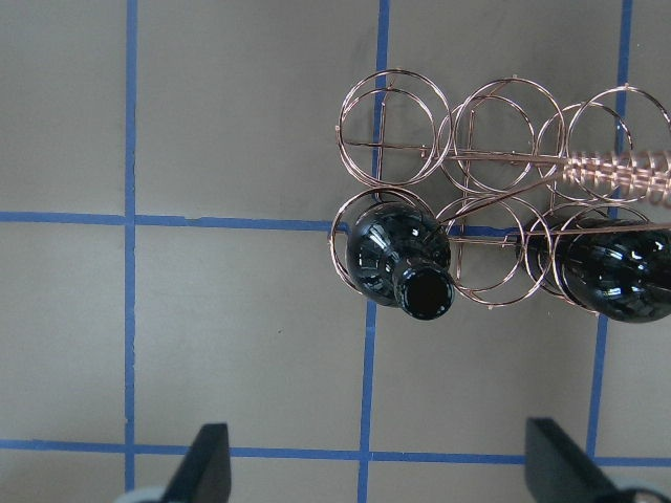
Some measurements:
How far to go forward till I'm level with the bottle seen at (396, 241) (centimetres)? It's 16.0 cm.
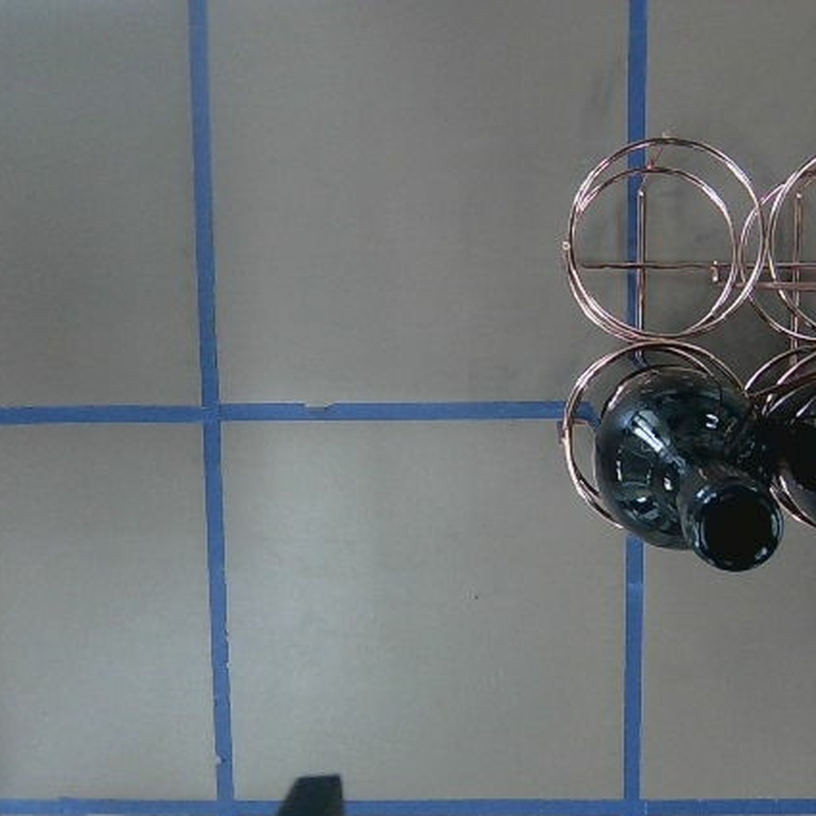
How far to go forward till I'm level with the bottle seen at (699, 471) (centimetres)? It's 12.9 cm.
